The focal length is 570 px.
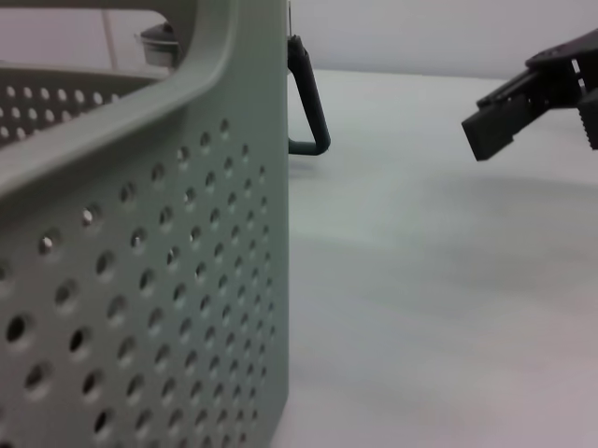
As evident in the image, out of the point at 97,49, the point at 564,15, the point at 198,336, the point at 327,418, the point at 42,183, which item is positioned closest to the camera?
the point at 42,183

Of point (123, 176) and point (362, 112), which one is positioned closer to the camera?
point (123, 176)

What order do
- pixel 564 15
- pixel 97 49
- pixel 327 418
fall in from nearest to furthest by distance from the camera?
pixel 327 418 < pixel 97 49 < pixel 564 15

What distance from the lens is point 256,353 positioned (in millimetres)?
187

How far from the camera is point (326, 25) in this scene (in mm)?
790

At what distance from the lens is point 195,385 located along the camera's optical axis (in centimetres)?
14.8

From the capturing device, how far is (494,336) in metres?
0.28

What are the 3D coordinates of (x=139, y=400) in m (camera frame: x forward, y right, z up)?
(0.124, -0.033, -0.037)

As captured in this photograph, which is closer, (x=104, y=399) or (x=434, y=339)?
(x=104, y=399)

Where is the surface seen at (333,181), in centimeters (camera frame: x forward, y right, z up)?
(45.8, 3.2, 3.7)

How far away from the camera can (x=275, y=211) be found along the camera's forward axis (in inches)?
7.31

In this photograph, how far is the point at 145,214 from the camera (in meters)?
0.12

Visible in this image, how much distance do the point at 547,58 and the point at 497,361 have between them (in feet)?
0.56

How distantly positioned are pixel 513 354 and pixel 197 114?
0.21 metres

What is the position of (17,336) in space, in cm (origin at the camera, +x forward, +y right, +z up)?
(9.0, -4.3, -1.7)

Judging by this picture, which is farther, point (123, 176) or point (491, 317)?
point (491, 317)

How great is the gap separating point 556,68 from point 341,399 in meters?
0.22

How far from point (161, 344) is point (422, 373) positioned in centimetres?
16.5

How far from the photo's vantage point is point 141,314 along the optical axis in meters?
0.12

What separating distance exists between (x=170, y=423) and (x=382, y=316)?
0.18 metres

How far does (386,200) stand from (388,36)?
0.42m

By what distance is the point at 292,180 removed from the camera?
46.1 cm

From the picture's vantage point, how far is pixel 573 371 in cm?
25.9
